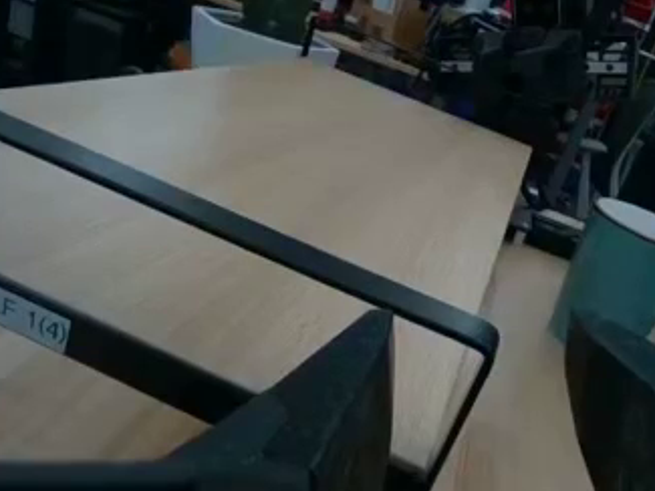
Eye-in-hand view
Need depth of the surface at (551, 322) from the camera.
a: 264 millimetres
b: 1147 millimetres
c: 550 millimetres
c
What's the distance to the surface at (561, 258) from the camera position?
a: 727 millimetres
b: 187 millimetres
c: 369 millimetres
a
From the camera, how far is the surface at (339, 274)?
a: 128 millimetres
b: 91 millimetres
a
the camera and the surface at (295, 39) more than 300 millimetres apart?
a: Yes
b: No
a
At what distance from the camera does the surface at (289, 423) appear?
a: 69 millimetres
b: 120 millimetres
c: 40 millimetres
a
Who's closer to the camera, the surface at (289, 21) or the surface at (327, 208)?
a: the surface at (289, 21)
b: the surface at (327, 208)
b
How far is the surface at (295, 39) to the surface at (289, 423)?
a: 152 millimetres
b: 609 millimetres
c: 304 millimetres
b
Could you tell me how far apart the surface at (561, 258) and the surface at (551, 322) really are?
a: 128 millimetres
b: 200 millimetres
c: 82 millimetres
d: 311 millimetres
b
